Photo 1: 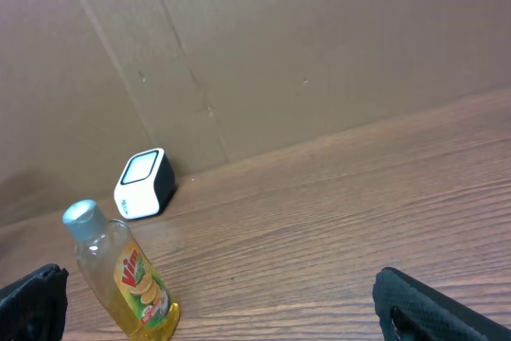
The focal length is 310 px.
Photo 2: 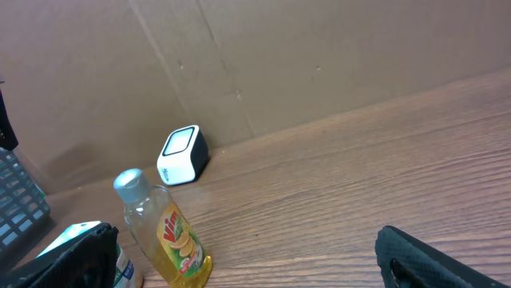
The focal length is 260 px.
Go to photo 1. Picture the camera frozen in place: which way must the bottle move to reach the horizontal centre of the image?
Right.
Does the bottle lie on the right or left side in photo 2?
Left.
